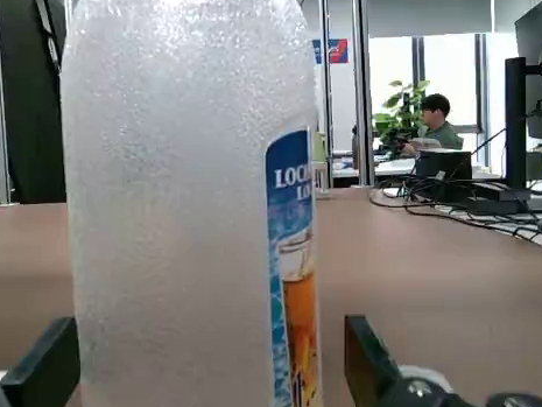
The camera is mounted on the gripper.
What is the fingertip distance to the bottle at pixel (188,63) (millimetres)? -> 87 millimetres.
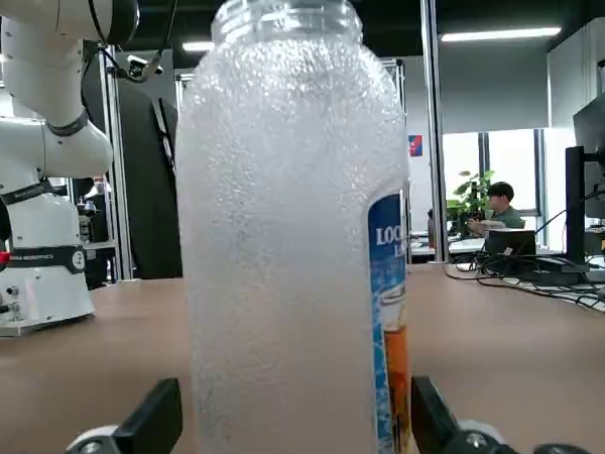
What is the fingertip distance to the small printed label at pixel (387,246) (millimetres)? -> 68 millimetres.
